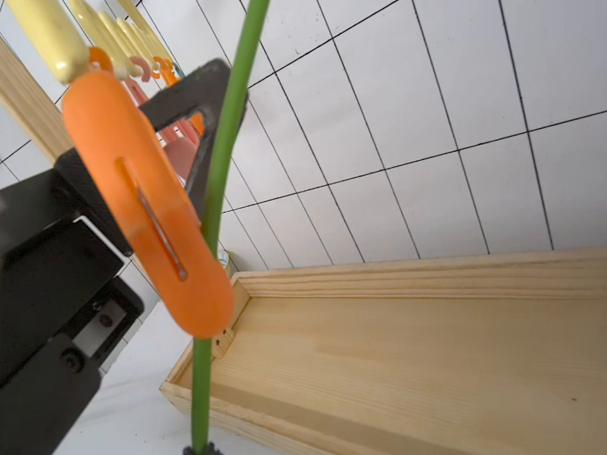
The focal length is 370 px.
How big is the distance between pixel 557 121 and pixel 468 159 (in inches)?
2.90

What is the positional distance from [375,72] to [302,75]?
0.272ft

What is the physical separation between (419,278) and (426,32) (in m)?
0.24

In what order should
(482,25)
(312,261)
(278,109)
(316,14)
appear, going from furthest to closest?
(312,261), (278,109), (316,14), (482,25)

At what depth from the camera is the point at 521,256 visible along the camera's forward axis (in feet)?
1.43

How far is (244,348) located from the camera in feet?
1.84

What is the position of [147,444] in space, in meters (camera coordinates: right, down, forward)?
(-0.232, 0.308, 0.497)

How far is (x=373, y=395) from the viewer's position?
1.387ft

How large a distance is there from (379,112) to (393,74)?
0.04m

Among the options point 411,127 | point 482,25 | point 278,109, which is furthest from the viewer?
point 278,109

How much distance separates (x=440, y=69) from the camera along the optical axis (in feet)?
1.43

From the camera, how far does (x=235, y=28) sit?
1.542ft

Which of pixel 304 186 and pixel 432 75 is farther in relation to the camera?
pixel 304 186

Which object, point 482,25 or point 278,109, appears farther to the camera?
point 278,109

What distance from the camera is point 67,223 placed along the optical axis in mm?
111

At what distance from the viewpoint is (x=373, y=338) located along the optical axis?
482 millimetres

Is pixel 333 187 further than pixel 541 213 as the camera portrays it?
Yes

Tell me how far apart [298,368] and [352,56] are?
351 millimetres

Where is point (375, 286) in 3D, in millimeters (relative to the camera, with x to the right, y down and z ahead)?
(87, 74, 526)

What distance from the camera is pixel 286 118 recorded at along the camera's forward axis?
1.708 feet

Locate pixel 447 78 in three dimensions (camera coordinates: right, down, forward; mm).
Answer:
(133, -136, 437)

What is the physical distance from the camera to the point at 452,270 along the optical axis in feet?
1.53

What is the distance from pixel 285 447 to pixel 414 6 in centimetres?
42.8
